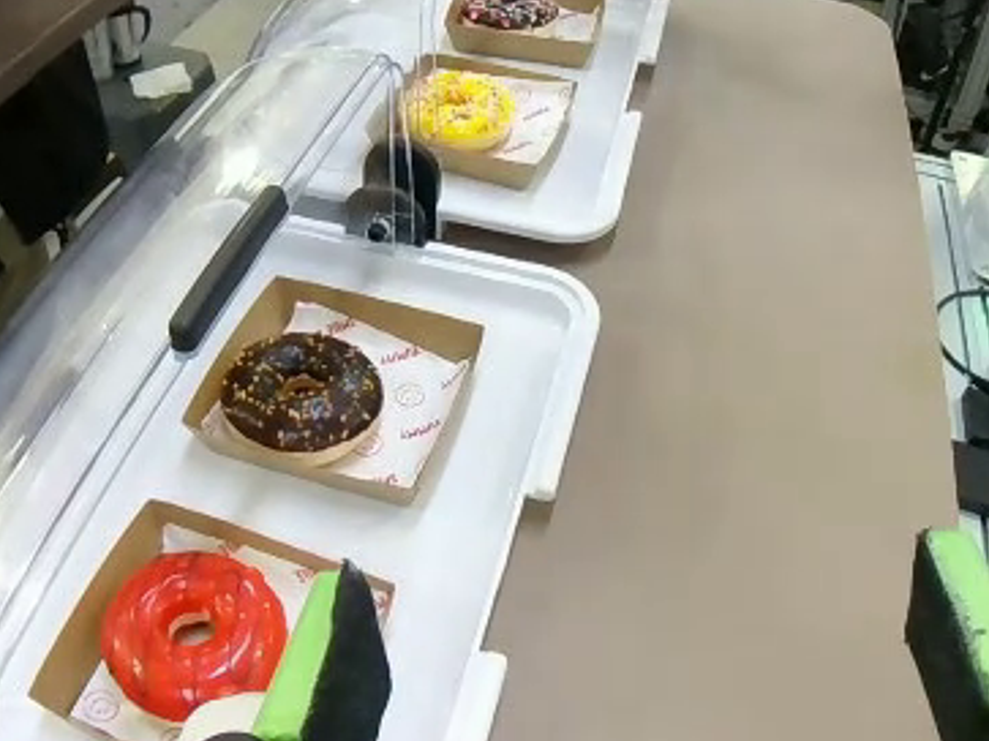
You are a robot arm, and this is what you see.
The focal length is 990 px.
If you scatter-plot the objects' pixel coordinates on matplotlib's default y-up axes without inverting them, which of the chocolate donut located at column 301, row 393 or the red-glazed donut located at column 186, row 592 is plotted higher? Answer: the red-glazed donut
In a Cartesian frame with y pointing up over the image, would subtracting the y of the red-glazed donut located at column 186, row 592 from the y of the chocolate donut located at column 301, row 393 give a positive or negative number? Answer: positive
